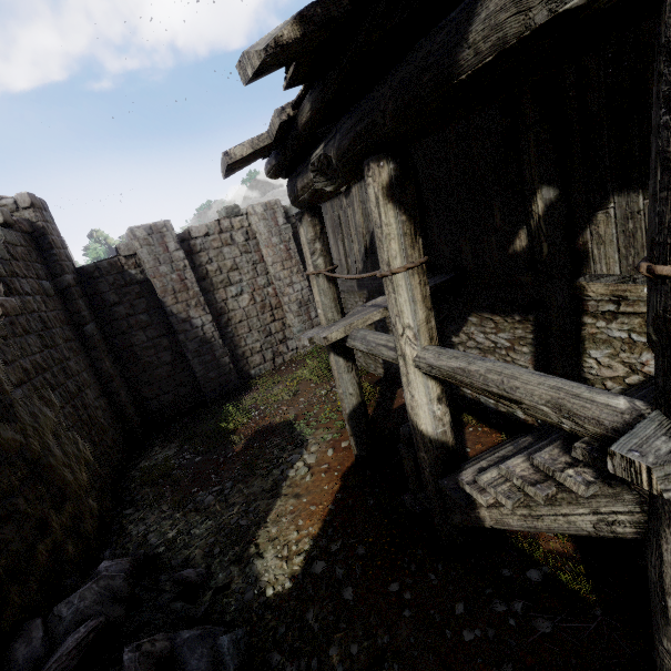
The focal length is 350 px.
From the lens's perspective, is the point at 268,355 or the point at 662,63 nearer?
the point at 662,63

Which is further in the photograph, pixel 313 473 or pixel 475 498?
pixel 313 473

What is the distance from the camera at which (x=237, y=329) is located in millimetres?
13615

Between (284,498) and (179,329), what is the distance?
7.93 meters

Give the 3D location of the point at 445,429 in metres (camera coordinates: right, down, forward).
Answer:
(1.16, 0.99, 3.78)

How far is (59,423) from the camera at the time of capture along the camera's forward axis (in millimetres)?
6986

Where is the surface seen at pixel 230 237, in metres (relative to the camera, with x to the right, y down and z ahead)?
(-3.96, -3.68, 13.26)

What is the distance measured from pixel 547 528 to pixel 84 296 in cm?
1225

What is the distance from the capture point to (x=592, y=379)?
14.1ft

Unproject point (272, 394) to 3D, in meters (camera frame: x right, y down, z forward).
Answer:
(-2.07, 1.90, 11.54)

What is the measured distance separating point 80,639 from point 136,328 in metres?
9.37

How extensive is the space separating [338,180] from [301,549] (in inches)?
193

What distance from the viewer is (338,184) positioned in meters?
4.09

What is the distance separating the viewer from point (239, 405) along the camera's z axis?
11.6 metres

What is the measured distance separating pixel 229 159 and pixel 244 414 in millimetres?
8199

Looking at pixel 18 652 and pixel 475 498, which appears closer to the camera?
pixel 475 498

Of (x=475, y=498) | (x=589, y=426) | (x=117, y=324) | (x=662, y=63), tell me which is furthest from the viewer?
(x=117, y=324)

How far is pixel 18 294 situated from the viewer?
7406mm

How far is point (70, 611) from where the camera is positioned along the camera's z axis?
4.18m

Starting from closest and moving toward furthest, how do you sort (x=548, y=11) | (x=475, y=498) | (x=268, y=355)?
(x=548, y=11) → (x=475, y=498) → (x=268, y=355)

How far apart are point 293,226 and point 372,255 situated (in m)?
7.58

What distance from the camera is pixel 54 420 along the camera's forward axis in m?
6.79

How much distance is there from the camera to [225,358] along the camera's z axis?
42.6 ft
